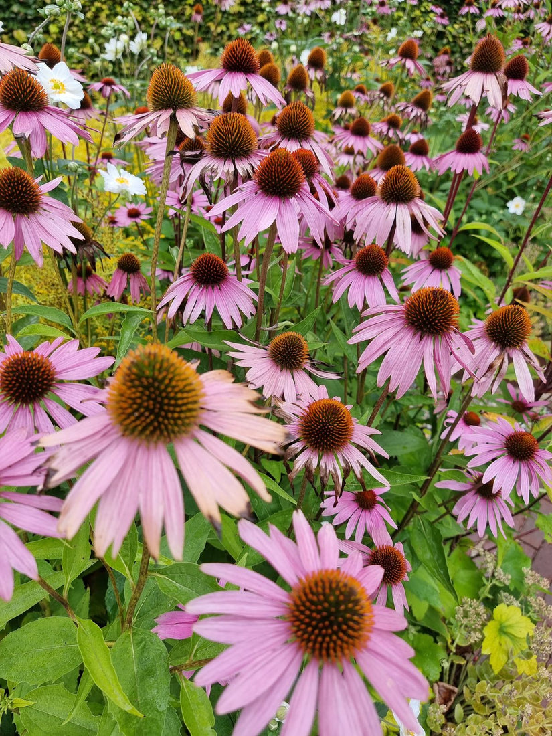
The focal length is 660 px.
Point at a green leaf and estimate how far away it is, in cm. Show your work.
Pixel: (102, 664)
Endpoints: (78, 619), (140, 718)
Span in pixels = sqrt((140 - 78)^2 + (718 - 619)^2) = 117 px
Physical span: about 4.9 cm
Distance from the camera = focal length * physical span / span in pixels = 660 * 4.9 / 117 = 27.6 cm
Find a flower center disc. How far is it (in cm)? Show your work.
Pixel: (330, 615)
Endpoints: (320, 571), (340, 661)
Span in pixels = sqrt((340 - 320)^2 + (661 - 571)^2) = 92 px
Physical span: about 3.4 cm
Distance from the camera = focal length * physical span / span in pixels = 660 * 3.4 / 92 = 24.4 cm
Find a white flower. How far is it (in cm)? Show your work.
Pixel: (60, 85)
Endpoints: (38, 64), (79, 104)
Span in pixels = sqrt((79 - 38)^2 + (104 - 64)^2) = 57 px
Physical span: about 4.6 cm
Distance from the camera = focal length * physical span / span in pixels = 660 * 4.6 / 57 = 53.3 cm
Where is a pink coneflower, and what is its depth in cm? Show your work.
Pixel: (144, 454)
Endpoints: (60, 516), (257, 397)
Span in pixels = sqrt((257 - 60)^2 + (516 - 397)^2) = 230 px
Physical span: about 8.5 cm
Distance from the camera = focal length * physical span / span in pixels = 660 * 8.5 / 230 = 24.4 cm
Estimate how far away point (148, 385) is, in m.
0.251
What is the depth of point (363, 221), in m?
0.528
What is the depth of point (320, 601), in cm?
24.1
